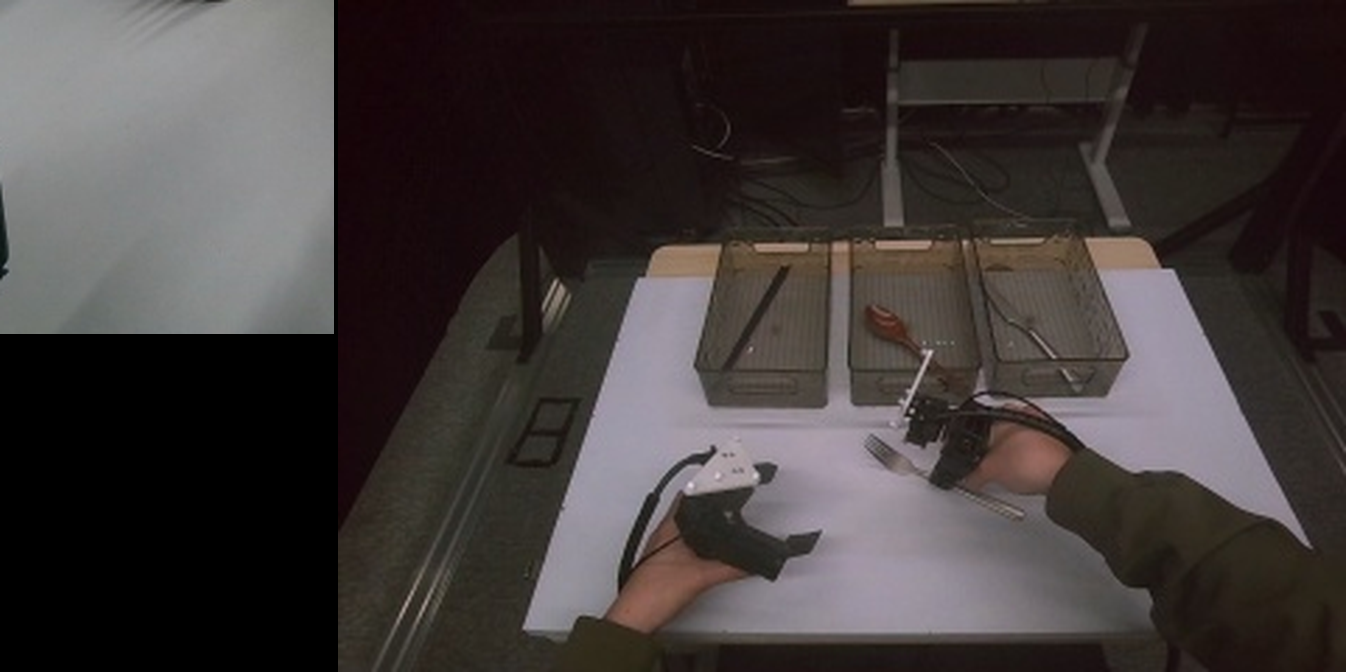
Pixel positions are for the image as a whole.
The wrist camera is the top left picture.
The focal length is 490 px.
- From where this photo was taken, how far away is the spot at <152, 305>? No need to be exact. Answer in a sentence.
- The spot at <152, 305> is at a depth of 13cm.
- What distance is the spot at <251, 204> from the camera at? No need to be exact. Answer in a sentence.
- By my estimate, the spot at <251, 204> is 15cm from the camera.
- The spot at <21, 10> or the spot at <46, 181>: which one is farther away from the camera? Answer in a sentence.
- Of the spot at <21, 10> and the spot at <46, 181>, the camera is farther from the spot at <21, 10>.
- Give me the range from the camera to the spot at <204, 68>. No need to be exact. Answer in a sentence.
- The camera sees the spot at <204, 68> at a depth of 18cm.
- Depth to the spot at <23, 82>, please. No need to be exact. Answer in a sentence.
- From where the picture was taken, the spot at <23, 82> is about 17cm away.
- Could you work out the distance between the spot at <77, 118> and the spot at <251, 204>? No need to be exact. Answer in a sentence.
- The direct distance between the spot at <77, 118> and the spot at <251, 204> works out to 6cm.
